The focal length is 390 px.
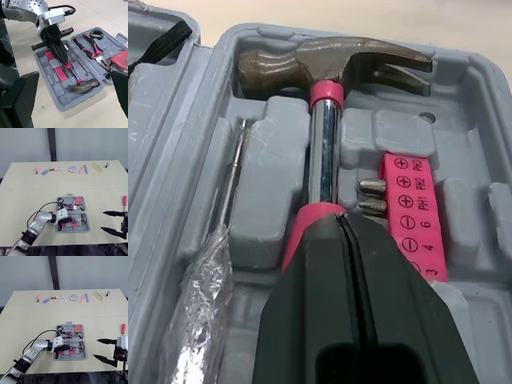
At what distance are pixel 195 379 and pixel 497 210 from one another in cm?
10.3

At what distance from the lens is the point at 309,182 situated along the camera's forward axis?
0.424 feet

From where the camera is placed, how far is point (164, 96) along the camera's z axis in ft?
0.460

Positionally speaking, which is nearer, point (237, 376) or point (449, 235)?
point (237, 376)

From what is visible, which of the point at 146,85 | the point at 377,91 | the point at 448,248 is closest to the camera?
the point at 448,248

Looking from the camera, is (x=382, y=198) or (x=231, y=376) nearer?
(x=231, y=376)

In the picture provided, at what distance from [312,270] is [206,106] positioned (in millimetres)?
88

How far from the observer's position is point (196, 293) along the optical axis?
102 millimetres

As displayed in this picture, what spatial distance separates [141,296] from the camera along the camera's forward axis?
9.7cm

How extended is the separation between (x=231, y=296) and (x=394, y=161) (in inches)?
2.71

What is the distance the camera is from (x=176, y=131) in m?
0.129

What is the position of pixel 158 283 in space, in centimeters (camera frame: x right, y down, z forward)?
(-4.2, 2.4, 10.0)

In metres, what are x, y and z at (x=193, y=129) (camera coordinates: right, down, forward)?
(-0.043, -0.021, 0.130)

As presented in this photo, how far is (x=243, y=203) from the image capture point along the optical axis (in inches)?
4.64

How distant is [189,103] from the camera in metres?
0.138

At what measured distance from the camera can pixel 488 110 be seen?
0.155 meters

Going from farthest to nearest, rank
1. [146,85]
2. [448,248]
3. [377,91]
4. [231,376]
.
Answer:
[377,91], [146,85], [448,248], [231,376]

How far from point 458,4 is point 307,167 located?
0.579ft

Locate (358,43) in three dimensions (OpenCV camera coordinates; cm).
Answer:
(1.5, -6.0, 15.6)

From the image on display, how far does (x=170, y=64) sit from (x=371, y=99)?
3.34 inches

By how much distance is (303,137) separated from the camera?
137 mm

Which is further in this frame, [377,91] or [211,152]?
[377,91]
